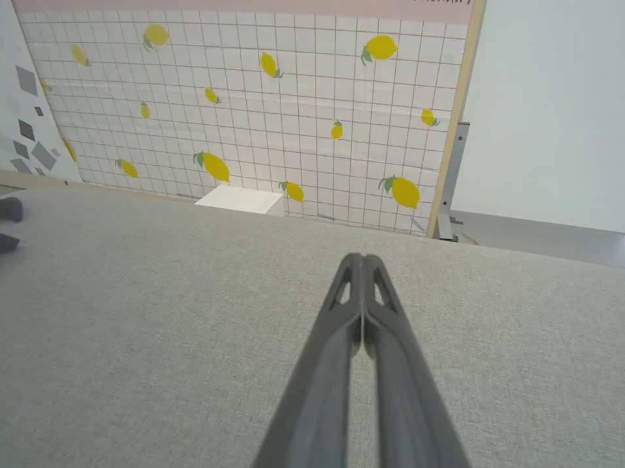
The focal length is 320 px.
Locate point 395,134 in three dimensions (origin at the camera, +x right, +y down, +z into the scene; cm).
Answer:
(21.5, -25.6, 81.2)

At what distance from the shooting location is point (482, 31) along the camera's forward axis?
2.529 ft

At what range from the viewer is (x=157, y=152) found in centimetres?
108.8

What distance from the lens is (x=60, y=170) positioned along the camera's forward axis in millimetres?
1276

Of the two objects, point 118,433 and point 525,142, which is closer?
point 118,433

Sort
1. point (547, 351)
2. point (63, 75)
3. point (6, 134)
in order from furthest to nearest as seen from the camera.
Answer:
point (6, 134), point (63, 75), point (547, 351)

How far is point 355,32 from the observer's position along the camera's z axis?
0.724 m

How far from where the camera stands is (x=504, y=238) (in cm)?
104.7

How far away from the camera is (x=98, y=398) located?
0.236 meters

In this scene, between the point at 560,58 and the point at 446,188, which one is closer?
the point at 560,58

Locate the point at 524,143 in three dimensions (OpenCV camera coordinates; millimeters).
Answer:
(624, -267, 876)

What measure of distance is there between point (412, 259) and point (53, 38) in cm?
121.8

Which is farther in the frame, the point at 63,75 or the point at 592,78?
the point at 63,75

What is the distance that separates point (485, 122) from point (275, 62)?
0.608 m

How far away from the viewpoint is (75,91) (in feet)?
3.465

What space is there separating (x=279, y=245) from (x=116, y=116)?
954 mm

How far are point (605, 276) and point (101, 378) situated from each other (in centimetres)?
52.8

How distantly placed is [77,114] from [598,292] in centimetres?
141.0

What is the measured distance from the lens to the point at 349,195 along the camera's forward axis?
0.949m

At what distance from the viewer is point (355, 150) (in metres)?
0.868

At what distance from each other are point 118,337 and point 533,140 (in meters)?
1.056

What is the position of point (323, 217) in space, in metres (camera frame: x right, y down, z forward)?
(0.038, -0.050, 1.007)

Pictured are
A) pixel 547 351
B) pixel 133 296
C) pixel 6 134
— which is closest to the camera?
pixel 547 351
